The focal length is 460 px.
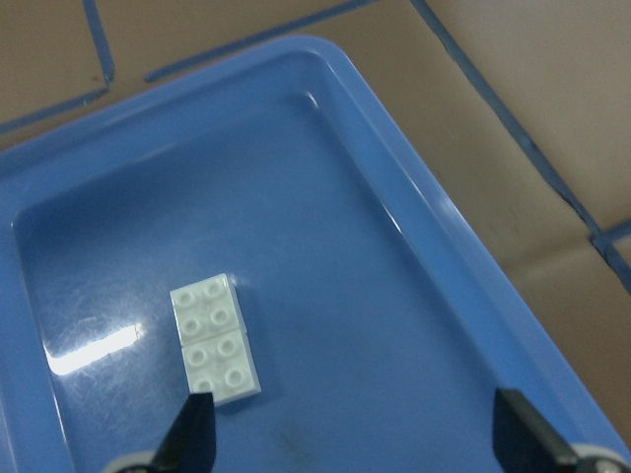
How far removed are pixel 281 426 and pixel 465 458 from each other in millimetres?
94

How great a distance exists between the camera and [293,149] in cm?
30.5

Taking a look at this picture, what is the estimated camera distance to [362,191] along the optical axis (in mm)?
288

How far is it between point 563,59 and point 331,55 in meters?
0.167

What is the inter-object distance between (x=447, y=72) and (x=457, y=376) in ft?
0.683

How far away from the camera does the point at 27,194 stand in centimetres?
29.5

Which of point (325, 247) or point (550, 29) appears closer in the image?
point (325, 247)

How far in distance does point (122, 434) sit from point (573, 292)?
10.17 inches

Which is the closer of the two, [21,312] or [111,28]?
[21,312]

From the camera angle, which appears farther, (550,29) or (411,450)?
(550,29)

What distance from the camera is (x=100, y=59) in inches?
13.84

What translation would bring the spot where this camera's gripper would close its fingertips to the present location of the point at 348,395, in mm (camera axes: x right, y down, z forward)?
(5, 27, 83)

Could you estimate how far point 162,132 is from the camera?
0.307 meters

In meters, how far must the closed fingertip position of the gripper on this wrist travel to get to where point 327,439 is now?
0.089

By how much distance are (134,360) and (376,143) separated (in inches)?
7.31

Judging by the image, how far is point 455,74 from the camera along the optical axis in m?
0.323

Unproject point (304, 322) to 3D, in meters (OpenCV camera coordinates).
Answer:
(-0.008, 0.049, 0.260)

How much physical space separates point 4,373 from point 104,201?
0.115 m

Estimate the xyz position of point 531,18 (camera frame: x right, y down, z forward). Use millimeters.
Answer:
(159, -162, 339)

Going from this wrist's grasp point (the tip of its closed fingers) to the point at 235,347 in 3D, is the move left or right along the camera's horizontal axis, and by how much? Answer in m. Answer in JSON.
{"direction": "left", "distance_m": 0.055}

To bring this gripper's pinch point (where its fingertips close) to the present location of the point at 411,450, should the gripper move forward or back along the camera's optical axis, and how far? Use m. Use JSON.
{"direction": "forward", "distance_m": 0.070}

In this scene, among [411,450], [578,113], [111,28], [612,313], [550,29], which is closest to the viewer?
[411,450]

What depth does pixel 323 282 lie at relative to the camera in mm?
268

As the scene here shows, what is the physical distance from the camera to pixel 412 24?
0.345 meters

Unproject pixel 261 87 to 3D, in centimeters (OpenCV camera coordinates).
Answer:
(-3.8, -10.2, 31.3)

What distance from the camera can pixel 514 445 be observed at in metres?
0.130

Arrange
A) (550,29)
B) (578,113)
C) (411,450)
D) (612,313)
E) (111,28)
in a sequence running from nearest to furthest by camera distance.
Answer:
1. (411,450)
2. (612,313)
3. (578,113)
4. (550,29)
5. (111,28)
